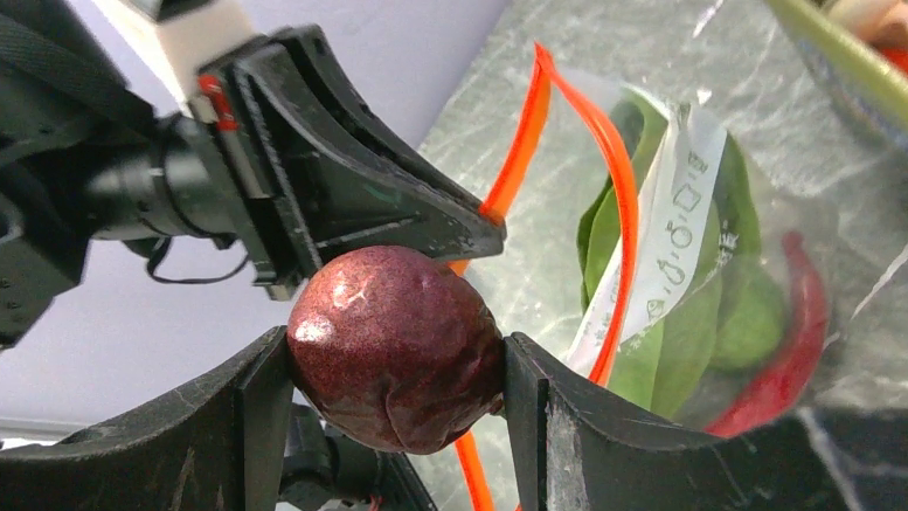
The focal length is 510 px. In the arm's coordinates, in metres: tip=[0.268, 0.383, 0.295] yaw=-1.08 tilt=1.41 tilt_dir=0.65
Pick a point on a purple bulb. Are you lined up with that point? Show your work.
Purple bulb: pixel (397, 351)
Going straight down, the gripper lands at: (402, 341)
Offset right in the image ≈ 0.019 m
Offset up in the image ≈ -0.013 m
Image right, in the arm's axes = (cos(yaw), sin(yaw)) = (cos(-1.08), sin(-1.08)) = (0.471, -0.882)
Image up, in the arm's axes = (-sin(yaw), cos(yaw)) = (0.882, 0.471)
Move = offset right * image right + offset up * image up = 0.019 * (0.471, -0.882) + (-0.013) * (0.882, 0.471) = (-0.003, -0.023) m
Goal = tip + move = (0.268, 0.383) + (-0.003, -0.023) = (0.265, 0.360) m
Distance to move = sqrt((-0.003)^2 + (-0.023)^2) = 0.023 m
Lined up (within 0.02 m)? 0.023 >= 0.02, so no
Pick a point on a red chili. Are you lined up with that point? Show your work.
Red chili: pixel (810, 340)
Going straight down, the gripper lands at: (402, 341)
Offset right in the image ≈ 0.066 m
Offset up in the image ≈ 0.053 m
Image right, in the arm's axes = (cos(yaw), sin(yaw)) = (cos(-1.08), sin(-1.08)) = (0.471, -0.882)
Image up, in the arm's axes = (-sin(yaw), cos(yaw)) = (0.882, 0.471)
Move = offset right * image right + offset up * image up = 0.066 * (0.471, -0.882) + 0.053 * (0.882, 0.471) = (0.078, -0.033) m
Goal = tip + move = (0.268, 0.383) + (0.078, -0.033) = (0.346, 0.350) m
Distance to move = sqrt(0.078^2 + (-0.033)^2) = 0.085 m
Lined up (within 0.02 m)? 0.085 >= 0.02, so no
